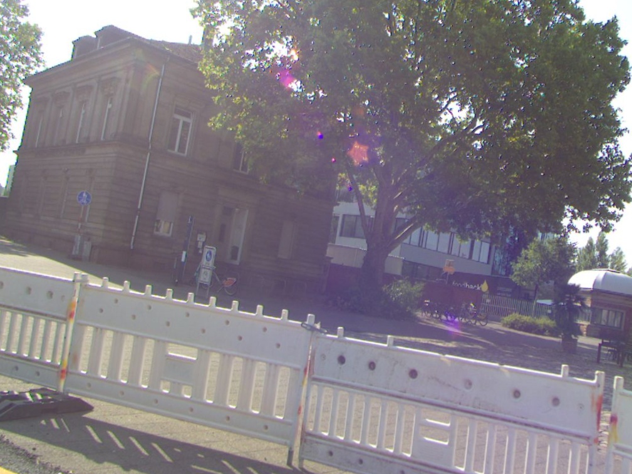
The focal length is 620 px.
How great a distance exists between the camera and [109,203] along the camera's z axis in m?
28.6

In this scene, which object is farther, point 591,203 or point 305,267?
point 305,267

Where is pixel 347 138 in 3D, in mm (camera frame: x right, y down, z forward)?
(1429, -4177, 27166)

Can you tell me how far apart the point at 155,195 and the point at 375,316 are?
11.7 m

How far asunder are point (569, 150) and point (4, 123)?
3821cm

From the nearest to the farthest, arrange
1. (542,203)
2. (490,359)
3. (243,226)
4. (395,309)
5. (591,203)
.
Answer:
(490,359) → (591,203) → (395,309) → (542,203) → (243,226)

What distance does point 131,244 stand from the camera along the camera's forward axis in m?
29.3

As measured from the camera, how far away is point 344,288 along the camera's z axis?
31496 millimetres

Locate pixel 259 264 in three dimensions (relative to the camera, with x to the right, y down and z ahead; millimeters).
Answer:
(-2989, 1445, 33702)

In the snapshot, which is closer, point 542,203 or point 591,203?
point 591,203

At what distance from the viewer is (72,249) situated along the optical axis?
30984 millimetres

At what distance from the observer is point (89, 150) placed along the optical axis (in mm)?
31583

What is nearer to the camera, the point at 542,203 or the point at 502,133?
the point at 502,133

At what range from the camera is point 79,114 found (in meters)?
34.3

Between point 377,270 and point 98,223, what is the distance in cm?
1316

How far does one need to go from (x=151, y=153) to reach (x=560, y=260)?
25.2m

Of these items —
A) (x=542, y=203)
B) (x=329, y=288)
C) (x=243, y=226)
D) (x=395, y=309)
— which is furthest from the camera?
(x=329, y=288)

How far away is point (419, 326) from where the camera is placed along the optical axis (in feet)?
86.3

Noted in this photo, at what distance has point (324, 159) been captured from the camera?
2257 cm

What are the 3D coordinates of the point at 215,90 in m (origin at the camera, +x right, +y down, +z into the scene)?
(-4.91, -6.99, 31.48)

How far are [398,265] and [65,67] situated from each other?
22.9m

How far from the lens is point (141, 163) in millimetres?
29401

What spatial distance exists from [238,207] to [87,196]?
8227 millimetres
